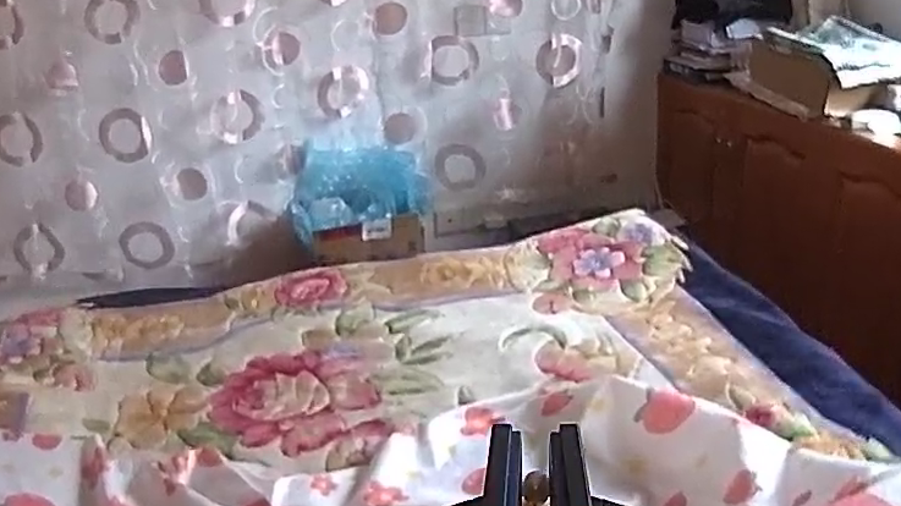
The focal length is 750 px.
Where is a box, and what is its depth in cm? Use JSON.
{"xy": [384, 237], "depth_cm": 193.7}
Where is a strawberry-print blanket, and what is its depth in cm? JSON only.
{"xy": [214, 463], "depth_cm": 90.6}
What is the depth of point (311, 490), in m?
0.893
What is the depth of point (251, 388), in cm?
112.9
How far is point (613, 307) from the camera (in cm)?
137.3
